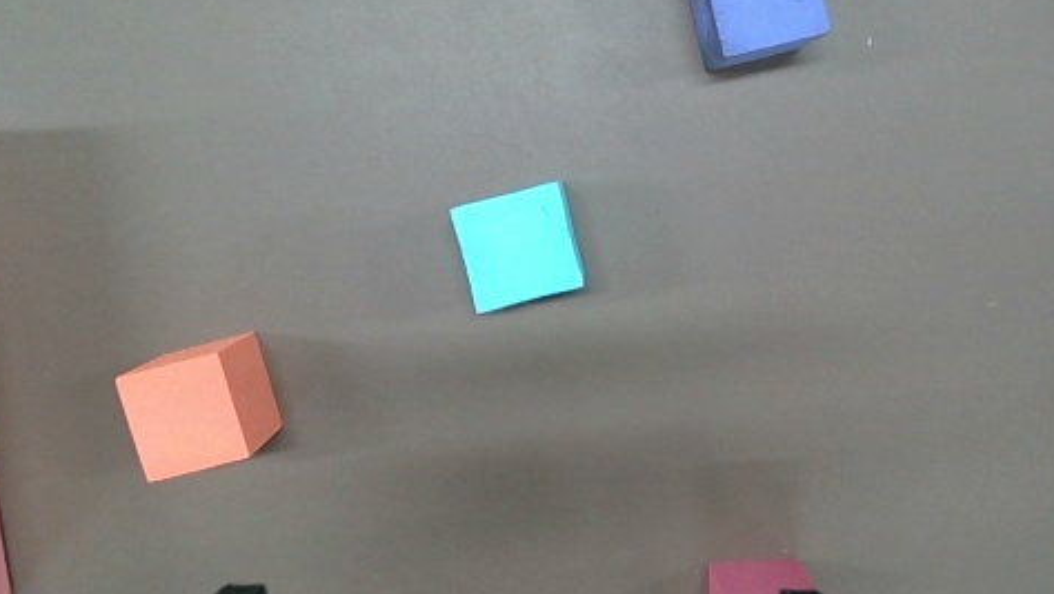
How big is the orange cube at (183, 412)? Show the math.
Actual span ≈ 8.0 cm
Edge pixels: (129, 429), (269, 387)
Apparent span = √((269 − 129)² + (429 − 387)²) = 146 px
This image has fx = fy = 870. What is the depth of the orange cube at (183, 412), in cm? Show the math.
Depth = focal length × actual span ÷ apparent span = 870 × 8.0 ÷ 146 = 47.7 cm
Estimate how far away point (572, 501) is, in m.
0.551
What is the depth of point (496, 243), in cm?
46.6
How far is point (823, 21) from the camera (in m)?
0.453
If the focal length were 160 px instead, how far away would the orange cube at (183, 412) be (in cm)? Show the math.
Depth = focal length × actual span ÷ apparent span = 160 × 8.0 ÷ 146 = 8.8 cm
